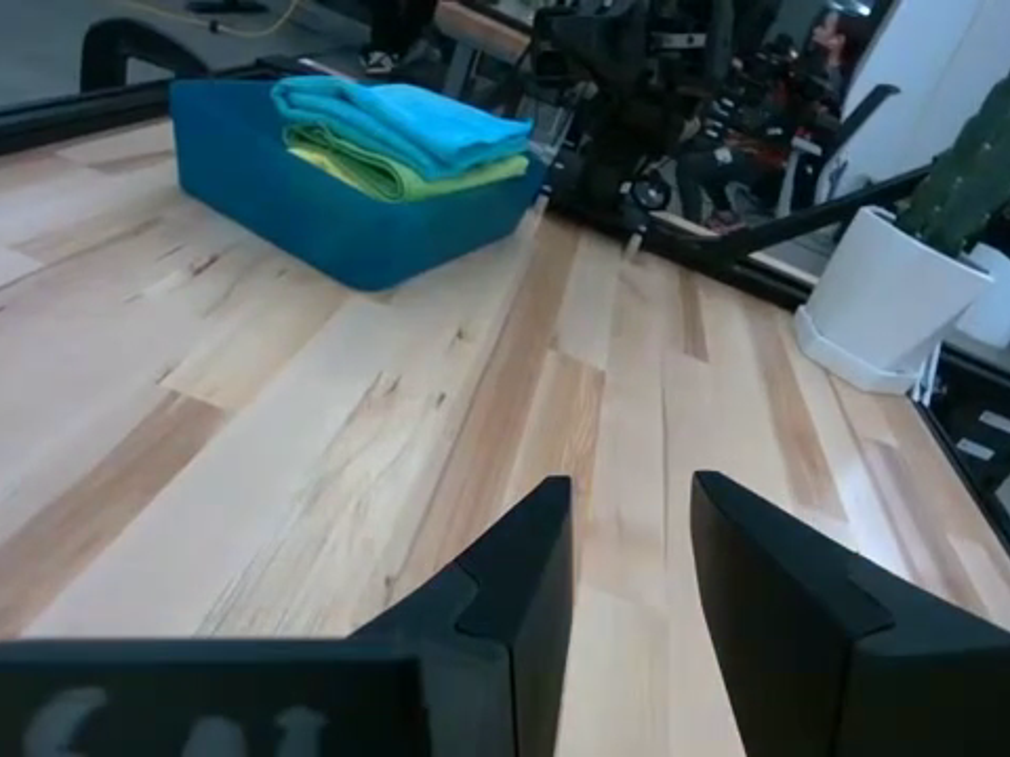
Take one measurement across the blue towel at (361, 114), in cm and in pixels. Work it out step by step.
True size ~ 16.2 cm
Opposite edges: (273, 87), (502, 159)
Apparent size = sqrt((502 - 273)**2 + (159 - 87)**2) = 240 px
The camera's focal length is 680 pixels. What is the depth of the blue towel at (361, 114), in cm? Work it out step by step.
Depth = focal length * true size / apparent size = 680 * 16.2 / 240 = 45.9 cm
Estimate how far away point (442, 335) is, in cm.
44.2
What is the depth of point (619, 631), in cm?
29.8
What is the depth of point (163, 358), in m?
0.328
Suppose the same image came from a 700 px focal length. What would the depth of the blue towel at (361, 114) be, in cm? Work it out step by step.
Depth = focal length * true size / apparent size = 700 * 16.2 / 240 = 47.2 cm
